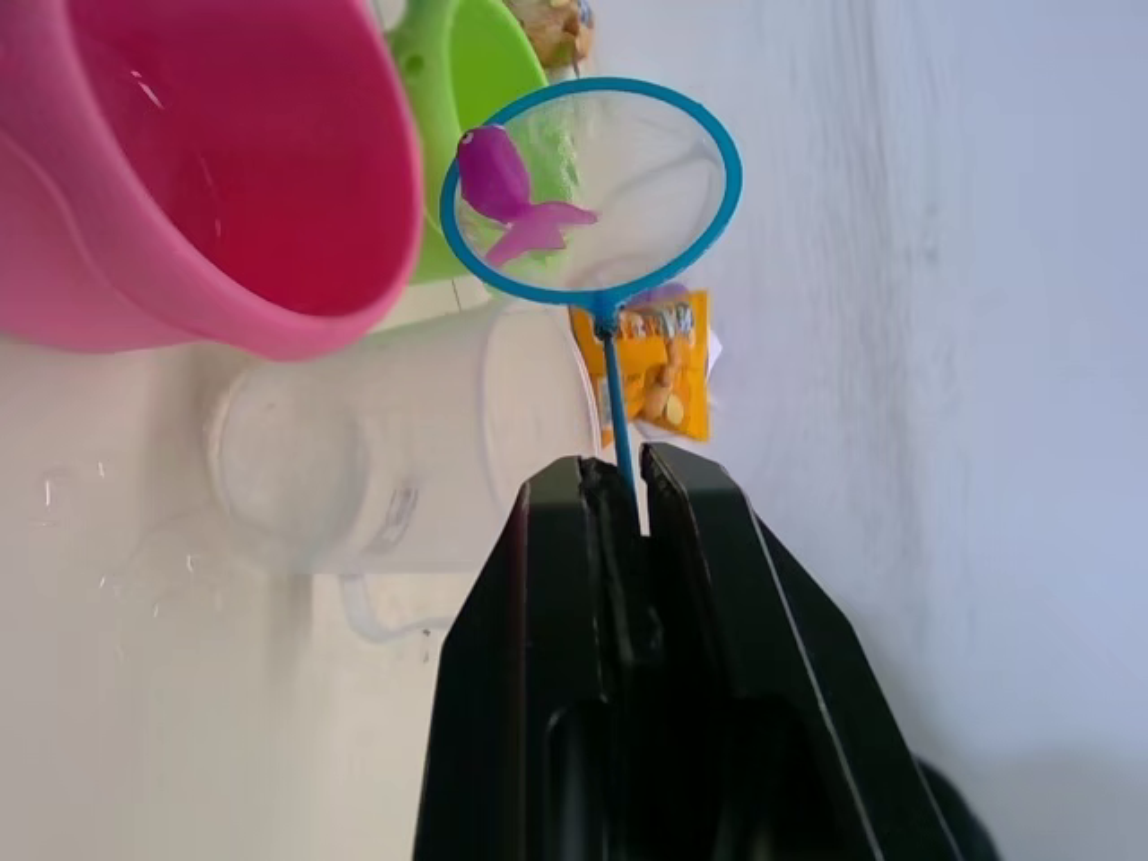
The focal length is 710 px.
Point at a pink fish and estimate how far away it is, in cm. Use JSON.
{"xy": [492, 171], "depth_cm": 17.5}
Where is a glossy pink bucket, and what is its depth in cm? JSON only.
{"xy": [208, 156], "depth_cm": 20.2}
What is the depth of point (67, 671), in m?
0.180
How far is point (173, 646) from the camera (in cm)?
20.5
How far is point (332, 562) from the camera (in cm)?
23.3
